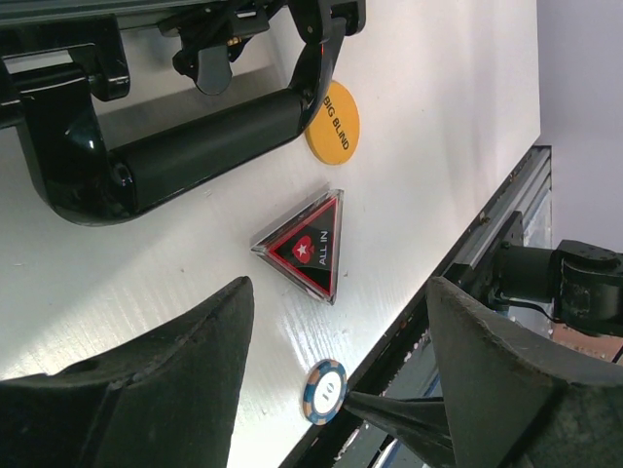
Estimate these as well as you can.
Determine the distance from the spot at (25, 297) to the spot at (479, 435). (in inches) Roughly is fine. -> about 6 in
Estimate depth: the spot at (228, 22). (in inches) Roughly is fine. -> about 5 in
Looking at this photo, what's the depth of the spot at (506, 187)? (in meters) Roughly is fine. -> about 0.54 m
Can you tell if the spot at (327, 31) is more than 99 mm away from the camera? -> yes
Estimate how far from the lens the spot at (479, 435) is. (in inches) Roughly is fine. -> about 4 in
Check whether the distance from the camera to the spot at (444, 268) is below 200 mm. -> no
